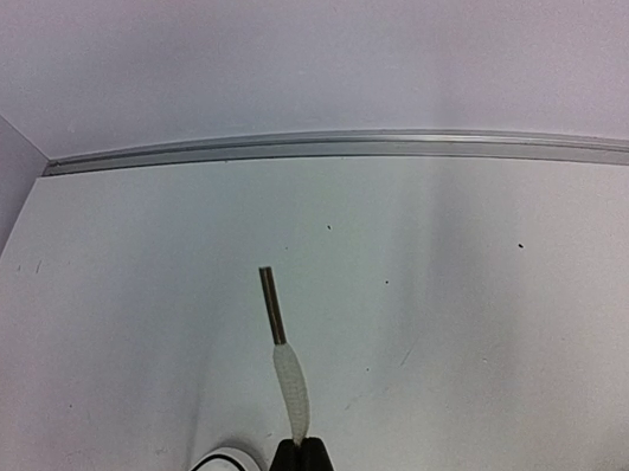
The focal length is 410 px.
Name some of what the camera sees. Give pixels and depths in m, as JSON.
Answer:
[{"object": "metal rail", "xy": [346, 146], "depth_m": 0.510}]

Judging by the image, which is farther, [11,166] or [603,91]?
[11,166]

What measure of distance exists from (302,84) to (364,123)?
0.095 meters

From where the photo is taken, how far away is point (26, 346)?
1.633ft

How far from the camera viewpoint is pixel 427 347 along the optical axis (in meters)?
0.359

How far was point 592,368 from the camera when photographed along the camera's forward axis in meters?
0.302

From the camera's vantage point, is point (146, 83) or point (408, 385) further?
point (146, 83)

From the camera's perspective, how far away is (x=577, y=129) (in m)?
0.421

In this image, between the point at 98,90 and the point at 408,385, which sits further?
the point at 98,90

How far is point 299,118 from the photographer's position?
524mm

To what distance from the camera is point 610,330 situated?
1.019 feet

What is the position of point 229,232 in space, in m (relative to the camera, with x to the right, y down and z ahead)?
(-0.103, -0.004, 0.485)

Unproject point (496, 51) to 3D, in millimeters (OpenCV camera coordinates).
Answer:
(190, -192, 367)

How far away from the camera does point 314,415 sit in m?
0.357

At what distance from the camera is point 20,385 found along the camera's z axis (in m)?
0.467

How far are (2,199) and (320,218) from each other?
670mm

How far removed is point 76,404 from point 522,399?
0.507m

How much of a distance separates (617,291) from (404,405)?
0.240 m
